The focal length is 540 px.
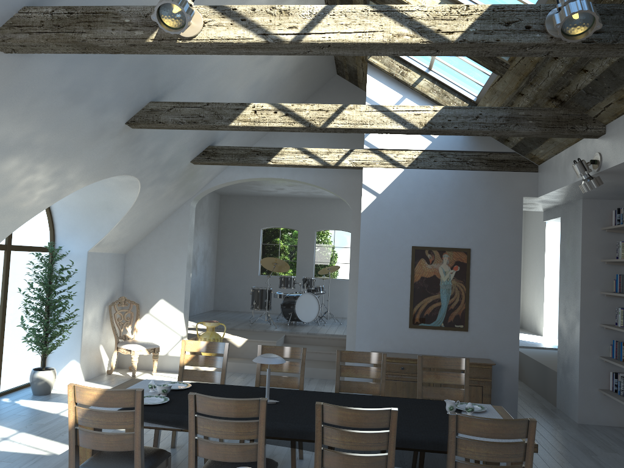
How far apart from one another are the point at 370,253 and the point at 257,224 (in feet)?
23.3

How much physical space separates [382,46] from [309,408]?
8.29 feet

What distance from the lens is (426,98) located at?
7.05 metres

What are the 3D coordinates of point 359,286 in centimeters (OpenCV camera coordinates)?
(62, 68, 700)

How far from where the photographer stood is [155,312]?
8577mm

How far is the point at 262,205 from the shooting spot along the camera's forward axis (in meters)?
13.8

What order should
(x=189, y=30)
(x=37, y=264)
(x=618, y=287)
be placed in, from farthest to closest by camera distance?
(x=37, y=264) → (x=618, y=287) → (x=189, y=30)

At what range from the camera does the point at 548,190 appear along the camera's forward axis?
6.42 metres

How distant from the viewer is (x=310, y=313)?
36.8ft

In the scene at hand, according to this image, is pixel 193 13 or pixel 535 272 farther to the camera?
pixel 535 272

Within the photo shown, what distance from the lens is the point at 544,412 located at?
7088 mm

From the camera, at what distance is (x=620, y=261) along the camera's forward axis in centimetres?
633

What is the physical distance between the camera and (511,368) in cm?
674

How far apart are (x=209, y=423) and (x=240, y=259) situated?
421 inches

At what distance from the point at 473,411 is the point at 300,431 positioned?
1384 mm

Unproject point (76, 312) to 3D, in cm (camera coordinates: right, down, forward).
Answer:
(-326, 109, 748)

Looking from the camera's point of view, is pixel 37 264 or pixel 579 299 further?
pixel 37 264

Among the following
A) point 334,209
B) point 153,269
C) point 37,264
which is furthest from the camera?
point 334,209

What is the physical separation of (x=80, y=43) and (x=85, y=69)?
1008 mm

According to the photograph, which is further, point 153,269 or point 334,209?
point 334,209

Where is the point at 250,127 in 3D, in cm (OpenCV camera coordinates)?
(-61, -104, 530)

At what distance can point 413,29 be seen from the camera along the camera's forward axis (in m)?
3.14

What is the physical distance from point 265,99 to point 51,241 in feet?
11.8
